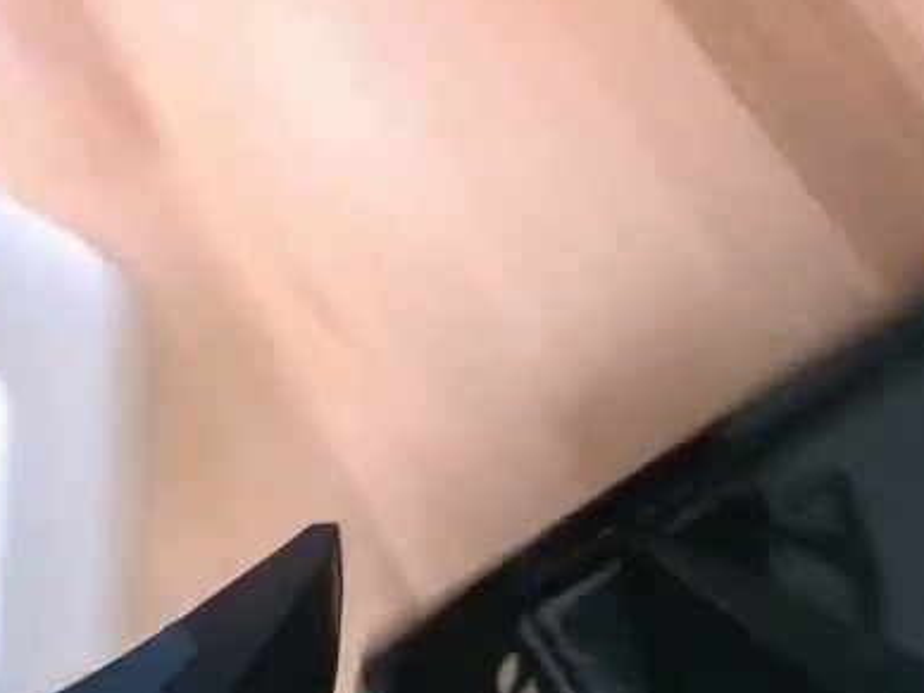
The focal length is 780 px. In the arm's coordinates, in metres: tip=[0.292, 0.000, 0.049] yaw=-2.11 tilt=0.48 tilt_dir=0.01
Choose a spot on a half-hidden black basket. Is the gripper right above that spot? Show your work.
Half-hidden black basket: at (856, 584)
Spot straight below the gripper: (543, 519)
Gap right in the image: about 0.060 m
Gap up in the image: about -0.011 m
Image right, in the arm's axes = (cos(yaw), sin(yaw)) = (cos(-2.11), sin(-2.11)) = (-0.513, -0.858)
Image up, in the arm's axes = (-sin(yaw), cos(yaw)) = (0.858, -0.513)
Move = gap right * image right + gap up * image up = 0.060 * (-0.513, -0.858) + (-0.011) * (0.858, -0.513) = (-0.040, -0.046) m
Target = tip + move = (0.292, 0.000) + (-0.040, -0.046) = (0.252, -0.046) m
Length of the move = sqrt((-0.040)^2 + (-0.046)^2) = 0.061 m
Lined up (within 0.02 m)? 0.061 >= 0.02, so no
